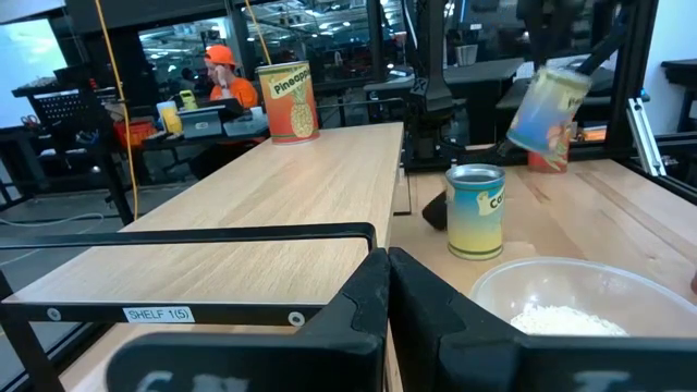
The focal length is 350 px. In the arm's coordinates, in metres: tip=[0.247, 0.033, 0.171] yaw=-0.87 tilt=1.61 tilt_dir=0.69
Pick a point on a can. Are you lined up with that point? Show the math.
Can: pixel (475, 194)
Going straight down, the gripper lands at: (391, 353)
Error right in the picture ≈ 0.121 m
Error up in the picture ≈ 0.277 m
Picture right, in the arm's axes = (cos(yaw), sin(yaw)) = (cos(-0.87), sin(-0.87)) = (0.645, -0.764)
Picture up, in the arm's axes = (-sin(yaw), cos(yaw)) = (0.764, 0.645)
Move = error right * picture right + error up * picture up = 0.121 * (0.645, -0.764) + 0.277 * (0.764, 0.645) = (0.290, 0.086) m
Goal = tip + move = (0.247, 0.033) + (0.290, 0.086) = (0.537, 0.119) m
Length of the move = sqrt(0.290^2 + 0.086^2) = 0.302 m
Lined up (within 0.02 m)? 0.302 >= 0.02, so no
